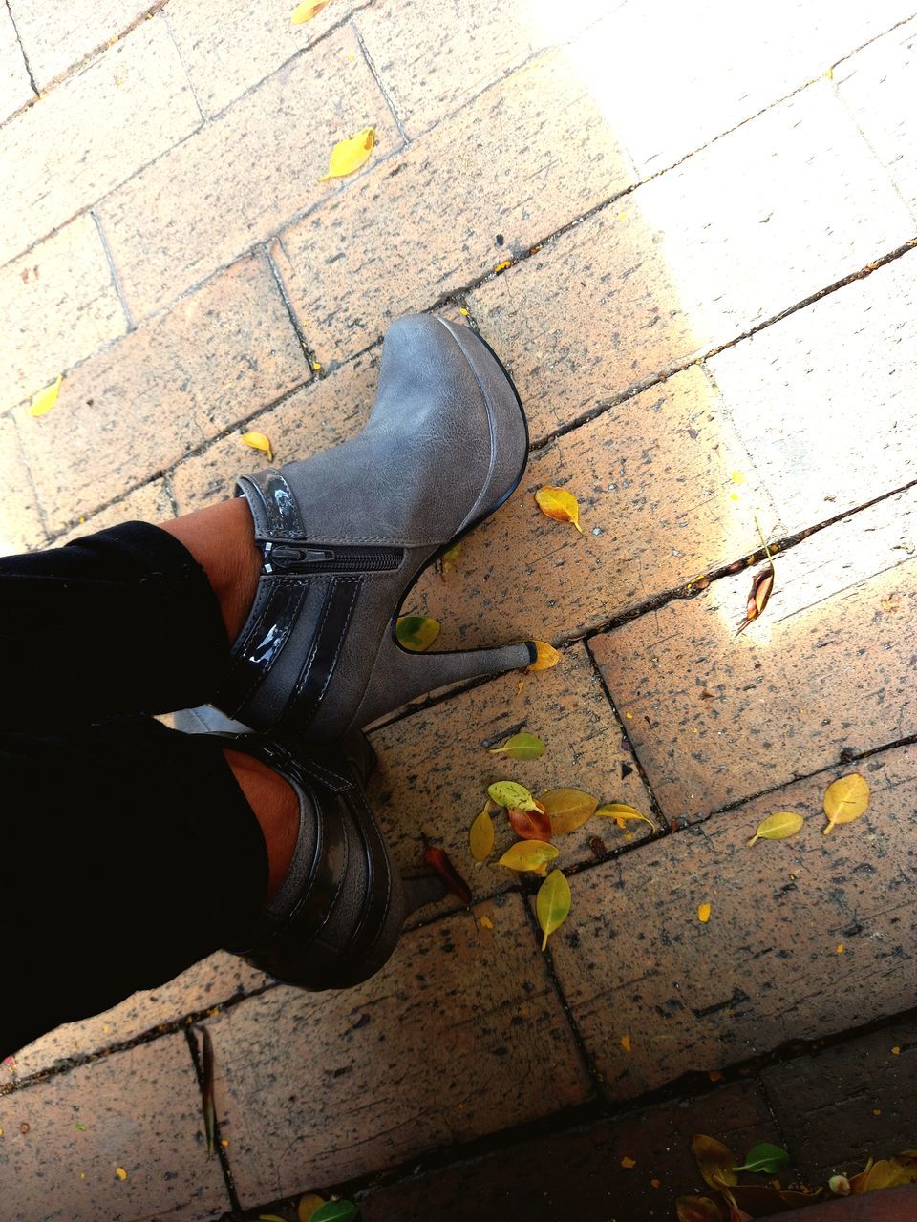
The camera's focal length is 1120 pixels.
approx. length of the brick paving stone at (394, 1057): 8 inches
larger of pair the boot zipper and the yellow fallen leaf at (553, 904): the boot zipper
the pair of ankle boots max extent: 14 inches
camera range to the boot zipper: 22 inches
